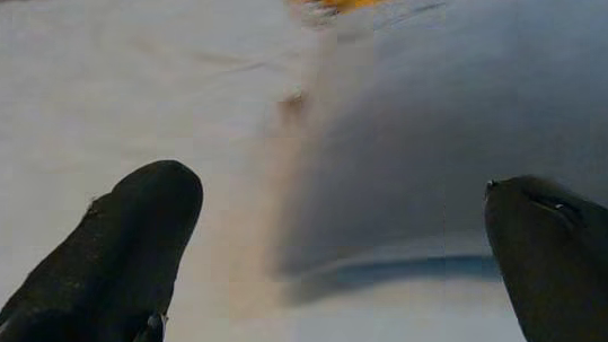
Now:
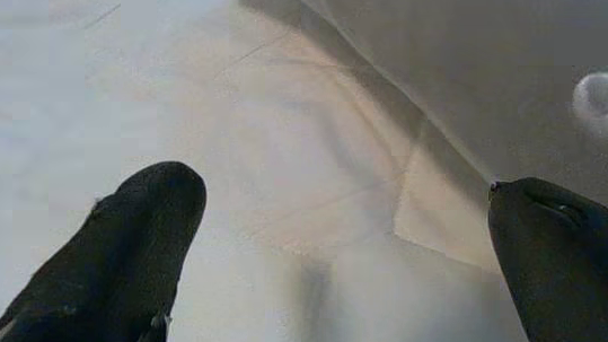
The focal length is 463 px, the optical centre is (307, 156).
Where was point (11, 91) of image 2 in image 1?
[76, 208]
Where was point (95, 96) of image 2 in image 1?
hidden
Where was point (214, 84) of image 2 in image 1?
[226, 254]
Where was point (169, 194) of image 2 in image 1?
on the gripper
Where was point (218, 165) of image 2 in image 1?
[202, 326]
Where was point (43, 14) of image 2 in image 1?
[125, 151]
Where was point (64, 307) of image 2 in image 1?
on the gripper
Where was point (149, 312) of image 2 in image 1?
on the gripper
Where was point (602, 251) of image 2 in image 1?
on the gripper
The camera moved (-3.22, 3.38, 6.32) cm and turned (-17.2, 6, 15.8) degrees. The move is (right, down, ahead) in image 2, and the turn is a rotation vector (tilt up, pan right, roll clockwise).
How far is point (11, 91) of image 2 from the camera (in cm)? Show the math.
Match in image 1: (76, 208)
Lens distortion: small
Without the rotation = (76, 208) rotated by (17.2, -6, -15.8) degrees = (20, 140)
Parallax in y = 140 - 91 = 49 px
Pixels from centre = 140 - 156 = -16 px
Depth = (focal length * move down - pixels from centre * move ahead) / parallax = (463 * 3.38 - (-16) * 6.32) / 49 = (1564.94 - (-101.12)) / 49 = 1666.06 / 49 = 34.0 cm
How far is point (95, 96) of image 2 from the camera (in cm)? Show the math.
Match in image 1: hidden, so can't triangulate
Depth by eye ~ 31.2 cm
